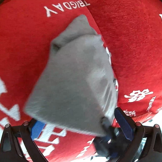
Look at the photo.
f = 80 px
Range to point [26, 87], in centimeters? Around 10.7 centimeters.
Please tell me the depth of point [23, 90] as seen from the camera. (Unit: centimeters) It's roughly 10.2 centimeters from the lens.
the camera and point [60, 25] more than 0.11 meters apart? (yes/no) Yes.
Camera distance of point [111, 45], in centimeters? About 28.1 centimeters.
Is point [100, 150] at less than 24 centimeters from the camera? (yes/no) Yes.
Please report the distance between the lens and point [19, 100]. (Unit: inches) Estimated at 3.8 inches.
